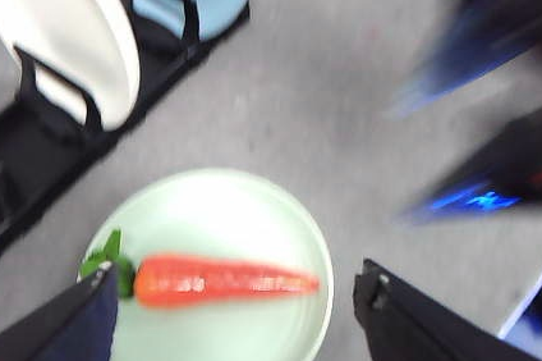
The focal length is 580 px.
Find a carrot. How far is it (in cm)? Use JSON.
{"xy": [170, 280], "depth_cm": 44.6}
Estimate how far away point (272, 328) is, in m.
0.45
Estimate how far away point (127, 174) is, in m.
0.55
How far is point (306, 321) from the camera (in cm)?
44.7
